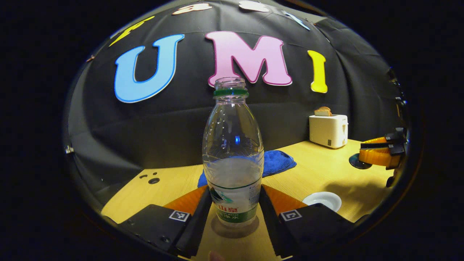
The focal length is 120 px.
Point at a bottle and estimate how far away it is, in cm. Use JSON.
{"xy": [232, 149], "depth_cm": 9.2}
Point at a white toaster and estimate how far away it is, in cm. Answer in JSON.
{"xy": [327, 126], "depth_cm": 40.7}
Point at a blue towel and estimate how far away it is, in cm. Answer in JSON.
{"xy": [279, 162], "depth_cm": 35.5}
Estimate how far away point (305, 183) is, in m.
0.243
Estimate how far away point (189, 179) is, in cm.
35.2
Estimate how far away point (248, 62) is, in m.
0.351
